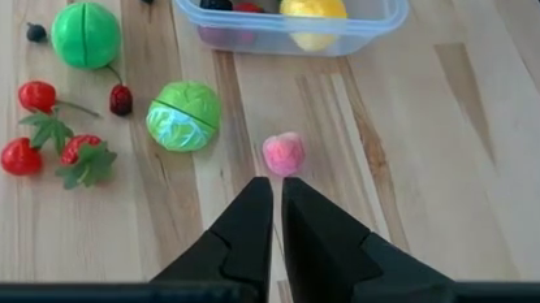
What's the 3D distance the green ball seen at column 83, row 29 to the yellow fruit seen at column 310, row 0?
about 16.7 centimeters
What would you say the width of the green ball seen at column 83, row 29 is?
about 4.7 centimeters
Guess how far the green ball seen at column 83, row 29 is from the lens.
about 29.8 centimeters
